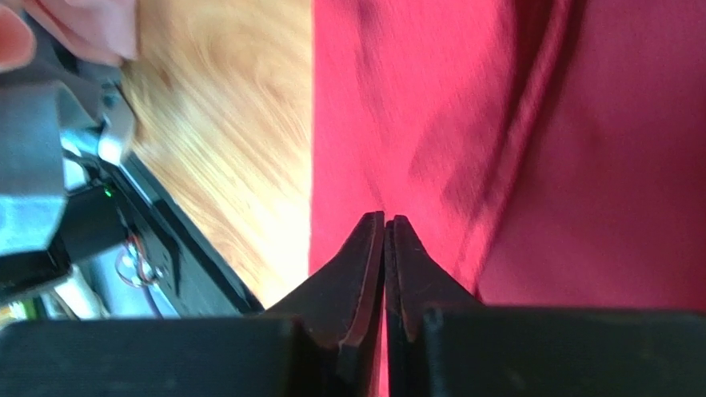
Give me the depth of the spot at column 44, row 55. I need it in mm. Looks like 316 millimetres.
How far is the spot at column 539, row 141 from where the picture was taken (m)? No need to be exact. 0.14 metres, roughly.
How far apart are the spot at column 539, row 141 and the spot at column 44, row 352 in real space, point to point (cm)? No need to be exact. I'd say 13 centimetres.
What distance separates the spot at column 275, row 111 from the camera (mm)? Somewhere near 244 millimetres.
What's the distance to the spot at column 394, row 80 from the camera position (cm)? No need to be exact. Roughly 16 centimetres.
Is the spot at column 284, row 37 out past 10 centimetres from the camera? yes
